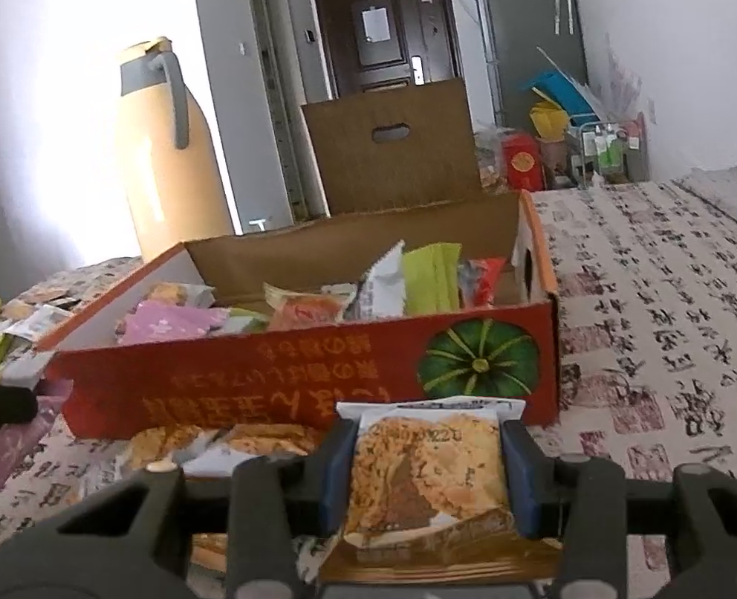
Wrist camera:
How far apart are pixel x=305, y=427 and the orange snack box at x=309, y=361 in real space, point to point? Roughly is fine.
approx. 4 cm
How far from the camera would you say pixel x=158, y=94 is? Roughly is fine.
approx. 65 cm
